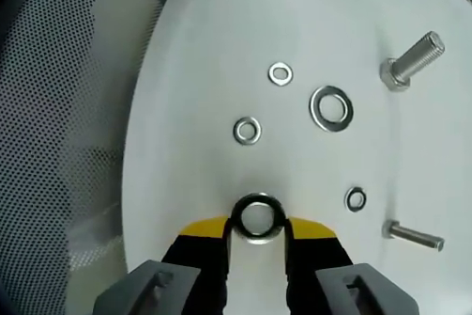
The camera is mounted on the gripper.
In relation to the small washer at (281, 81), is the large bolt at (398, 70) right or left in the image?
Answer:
Right.
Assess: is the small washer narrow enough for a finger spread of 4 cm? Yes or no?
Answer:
Yes.
